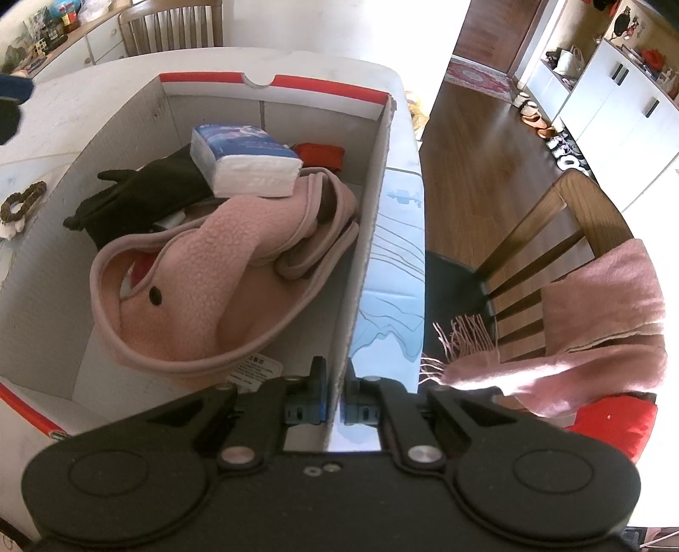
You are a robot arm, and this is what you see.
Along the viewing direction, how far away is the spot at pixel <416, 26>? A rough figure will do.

82cm.

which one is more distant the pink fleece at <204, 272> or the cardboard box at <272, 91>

The cardboard box.

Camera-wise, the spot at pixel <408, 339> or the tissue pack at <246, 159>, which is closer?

The tissue pack at <246, 159>.

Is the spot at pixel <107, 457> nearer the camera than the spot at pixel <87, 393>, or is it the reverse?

The spot at pixel <107, 457>.

